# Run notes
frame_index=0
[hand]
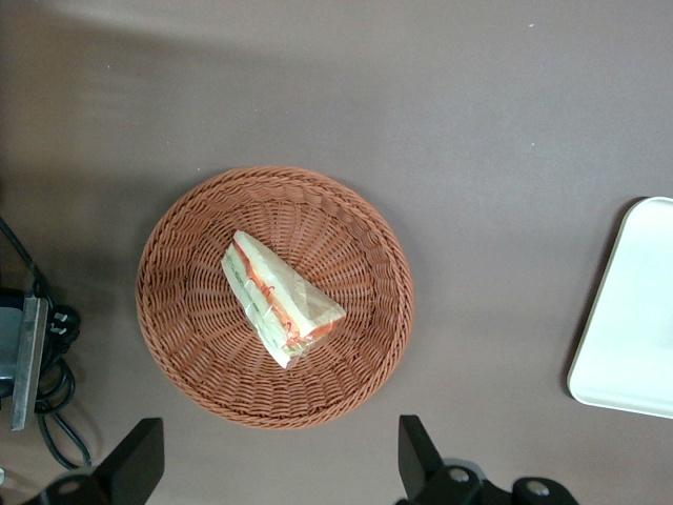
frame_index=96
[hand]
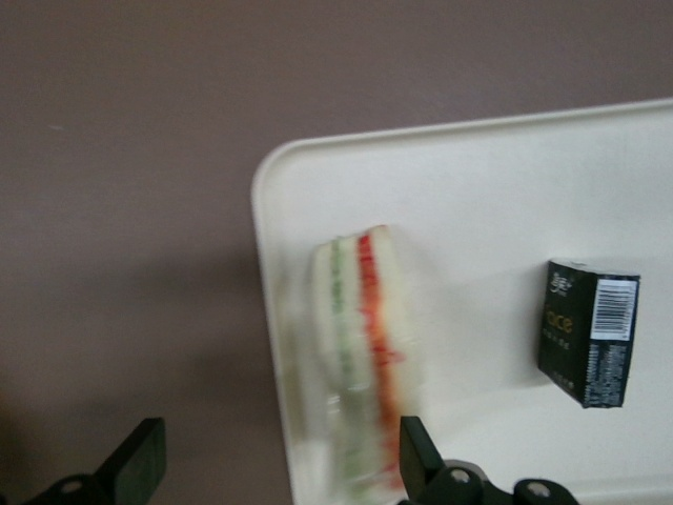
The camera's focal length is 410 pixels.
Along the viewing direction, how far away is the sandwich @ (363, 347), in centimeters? Approximately 21.2 cm.
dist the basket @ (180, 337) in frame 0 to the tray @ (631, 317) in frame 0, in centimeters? Roughly 53.6 cm.
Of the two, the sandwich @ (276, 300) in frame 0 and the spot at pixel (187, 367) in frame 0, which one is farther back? Farther: the spot at pixel (187, 367) in frame 0
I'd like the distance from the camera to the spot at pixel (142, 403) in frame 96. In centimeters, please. The depth is 28.1 cm.
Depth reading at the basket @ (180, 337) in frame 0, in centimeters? It's roughly 46.1 cm from the lens.
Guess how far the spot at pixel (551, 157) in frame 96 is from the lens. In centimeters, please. 25.6 cm from the camera.
